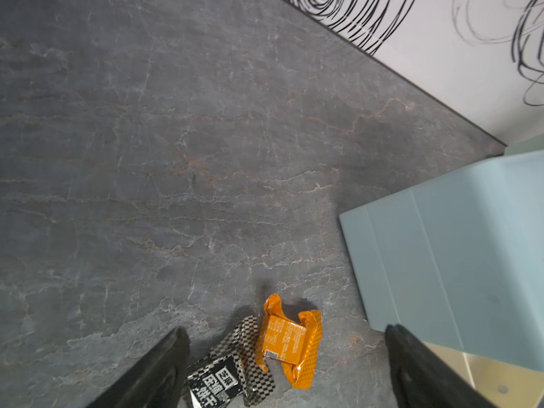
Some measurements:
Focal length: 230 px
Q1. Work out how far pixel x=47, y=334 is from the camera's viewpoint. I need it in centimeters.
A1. ~17.1 cm

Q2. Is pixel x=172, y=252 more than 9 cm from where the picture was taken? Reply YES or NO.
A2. YES

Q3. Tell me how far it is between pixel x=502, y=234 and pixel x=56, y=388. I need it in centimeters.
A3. ~31.8 cm

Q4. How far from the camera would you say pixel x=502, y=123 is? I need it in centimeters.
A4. ~55.1 cm

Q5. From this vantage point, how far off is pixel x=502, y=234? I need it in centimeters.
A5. ~14.1 cm

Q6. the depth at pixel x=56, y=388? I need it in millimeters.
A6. ~166 mm

